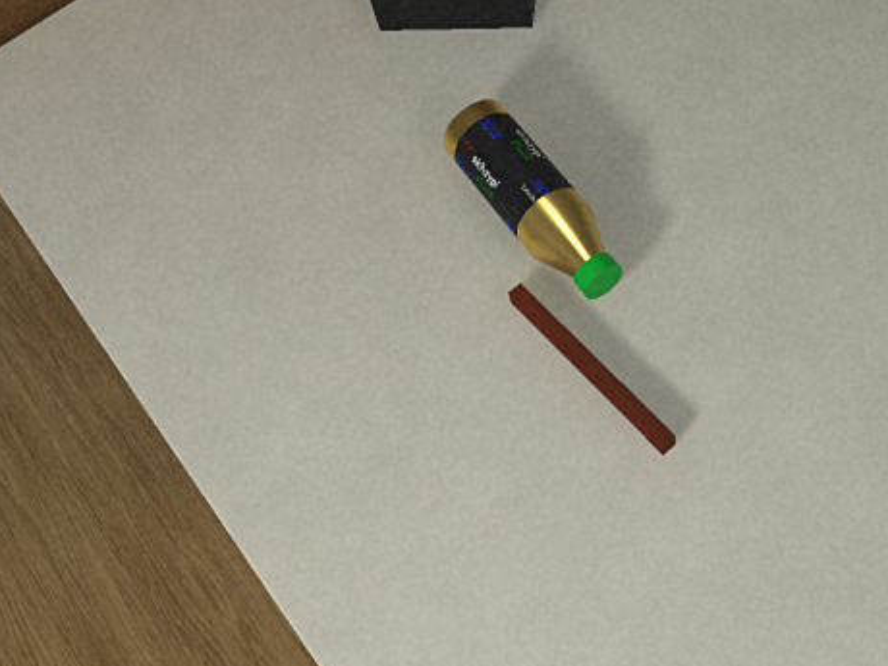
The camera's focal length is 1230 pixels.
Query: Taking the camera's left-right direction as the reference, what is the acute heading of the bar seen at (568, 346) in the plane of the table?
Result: about 52 deg
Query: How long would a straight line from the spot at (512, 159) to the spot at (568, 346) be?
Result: about 13 cm
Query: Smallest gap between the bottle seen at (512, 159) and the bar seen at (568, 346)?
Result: about 2 cm
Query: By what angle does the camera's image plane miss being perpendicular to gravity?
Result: about 29 deg
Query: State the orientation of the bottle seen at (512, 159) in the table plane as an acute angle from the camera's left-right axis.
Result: about 58 deg
